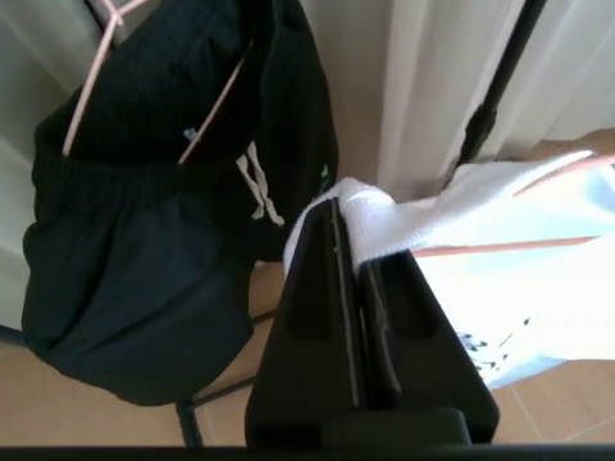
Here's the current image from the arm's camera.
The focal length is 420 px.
Prompt: How far does the spot at pixel [89, 324] lie from the point of view of this shot? Round it. Write numbers in words.
Response: Thirteen inches.

Prompt: How far does the spot at pixel [459, 105] lie from the point of view of this shot? Round it. Write numbers in words.
Response: Thirty-seven inches.

Prompt: How far does the spot at pixel [406, 188] lie from the point of view of this shot? Round it. Write numbers in words.
Response: Forty-nine inches.

